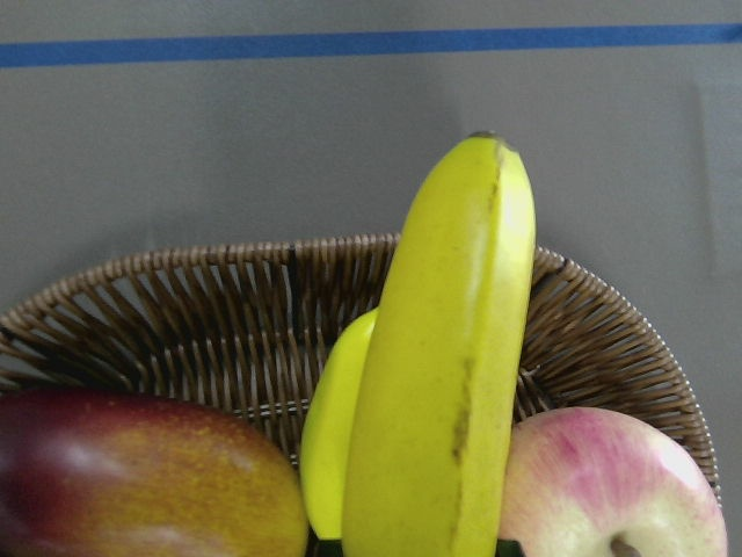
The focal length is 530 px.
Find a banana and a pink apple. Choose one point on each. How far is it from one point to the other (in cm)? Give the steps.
Banana: at (446, 371), depth ≈ 12.8 cm
Pink apple: at (616, 486), depth ≈ 17.3 cm
Offset across the image ≈ 7.6 cm
Depth offset = 17.3 − 12.8 = 4.5 cm
Distance = √(offset across the image² + depth offset²) = √(7.6² + 4.5²) = 8.8 cm
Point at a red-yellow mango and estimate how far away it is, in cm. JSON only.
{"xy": [140, 477], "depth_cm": 16.9}
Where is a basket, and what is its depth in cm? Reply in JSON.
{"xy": [175, 325], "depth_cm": 21.3}
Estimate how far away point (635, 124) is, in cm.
26.7
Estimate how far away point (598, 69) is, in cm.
26.4
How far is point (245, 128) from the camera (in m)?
0.24
